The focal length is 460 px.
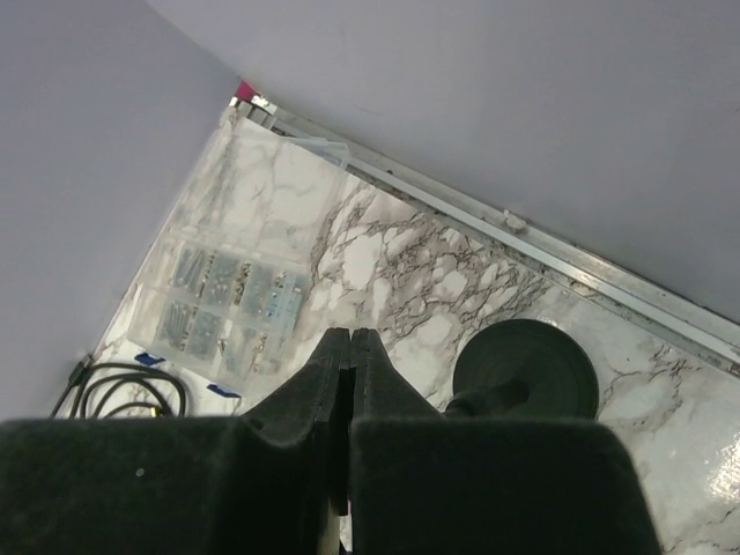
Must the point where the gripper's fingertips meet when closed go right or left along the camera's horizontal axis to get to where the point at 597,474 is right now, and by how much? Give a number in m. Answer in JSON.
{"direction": "right", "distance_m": 0.021}

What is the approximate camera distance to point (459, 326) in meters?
0.396

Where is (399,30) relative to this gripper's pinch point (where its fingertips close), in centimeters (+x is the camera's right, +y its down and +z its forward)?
(2.0, -14.7, 8.1)

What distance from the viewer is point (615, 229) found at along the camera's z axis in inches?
12.61

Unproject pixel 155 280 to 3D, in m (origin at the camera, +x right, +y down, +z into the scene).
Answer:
(-0.275, 0.000, 0.570)

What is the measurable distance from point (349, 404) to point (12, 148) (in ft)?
1.649

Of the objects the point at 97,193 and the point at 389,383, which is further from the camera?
the point at 97,193

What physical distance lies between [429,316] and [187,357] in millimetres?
288

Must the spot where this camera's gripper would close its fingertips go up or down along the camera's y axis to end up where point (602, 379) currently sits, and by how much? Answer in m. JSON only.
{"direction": "down", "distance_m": 0.056}

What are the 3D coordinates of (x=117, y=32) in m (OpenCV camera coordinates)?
(-0.254, -0.245, 0.445)

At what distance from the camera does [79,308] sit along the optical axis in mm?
558

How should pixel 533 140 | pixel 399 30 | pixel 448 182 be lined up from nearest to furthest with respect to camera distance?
pixel 399 30 → pixel 533 140 → pixel 448 182

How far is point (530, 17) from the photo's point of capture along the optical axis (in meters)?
0.168

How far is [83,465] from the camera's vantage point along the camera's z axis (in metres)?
0.031

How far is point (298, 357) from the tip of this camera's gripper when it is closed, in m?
0.324

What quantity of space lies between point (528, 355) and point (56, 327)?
544 mm

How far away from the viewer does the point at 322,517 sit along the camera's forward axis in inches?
2.44

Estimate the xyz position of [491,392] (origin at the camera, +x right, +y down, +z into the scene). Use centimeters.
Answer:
(8.5, 8.0, 32.3)

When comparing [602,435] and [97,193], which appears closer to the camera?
[602,435]

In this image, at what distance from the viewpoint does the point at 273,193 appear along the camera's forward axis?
0.512 meters

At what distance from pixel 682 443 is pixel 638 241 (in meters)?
0.145

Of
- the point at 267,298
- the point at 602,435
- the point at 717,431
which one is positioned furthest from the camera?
the point at 267,298

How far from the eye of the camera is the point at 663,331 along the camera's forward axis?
33.4cm

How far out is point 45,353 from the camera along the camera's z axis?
1.815 feet

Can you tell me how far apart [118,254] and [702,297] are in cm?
61.3

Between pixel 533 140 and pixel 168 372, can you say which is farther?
pixel 168 372

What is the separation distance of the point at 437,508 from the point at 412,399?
0.058 meters
